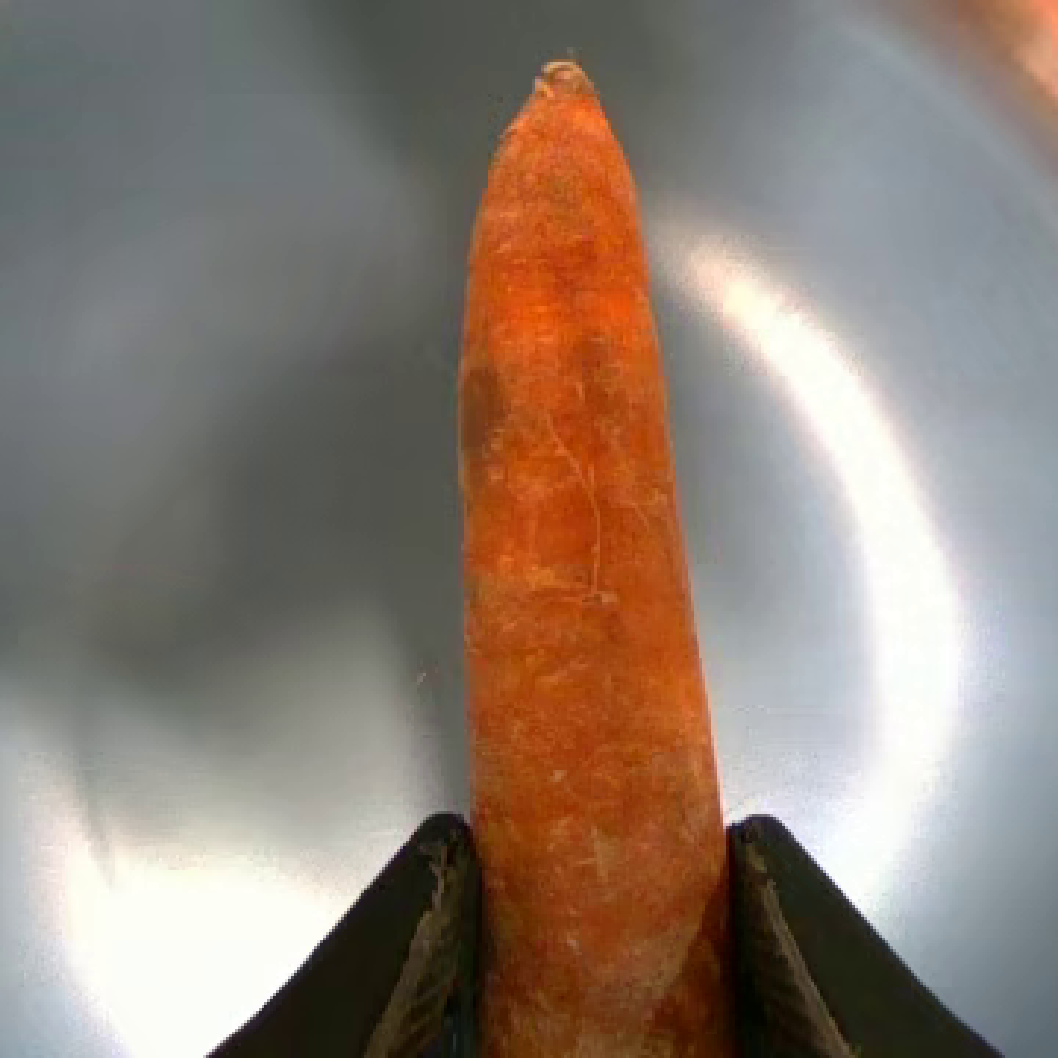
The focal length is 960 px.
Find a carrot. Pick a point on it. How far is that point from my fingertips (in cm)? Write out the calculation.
Where the fingertips would meet: pixel (580, 867), depth ≈ 9.5 cm
Carrot: pixel (592, 724), depth ≈ 8.3 cm
Forward = object depth - fingertip depth = 8.3 - 9.5 = -1.2 cm
Right of the fingertips ≈ 0.1 cm
Down from the fingertips ≈ -1.7 cm
Total distance = sqrt(forward^2 + right^2 + down^2) = sqrt((-1.2)^2 + 0.1^2 + (-1.7)^2) = 2.1 cm
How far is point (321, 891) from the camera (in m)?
0.143
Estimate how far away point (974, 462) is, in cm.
15.1
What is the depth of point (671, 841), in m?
0.082
